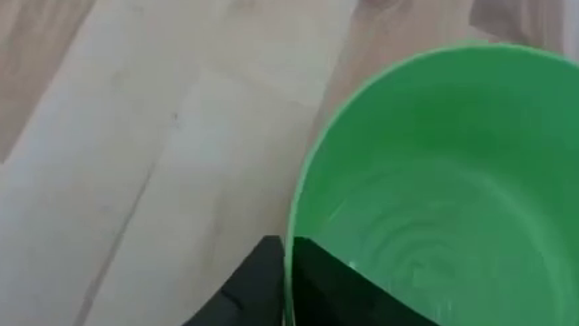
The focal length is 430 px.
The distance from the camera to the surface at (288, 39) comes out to 159 mm.
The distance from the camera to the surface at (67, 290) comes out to 119 mm.
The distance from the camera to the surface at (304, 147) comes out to 147 mm.
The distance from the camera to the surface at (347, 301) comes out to 72 mm.
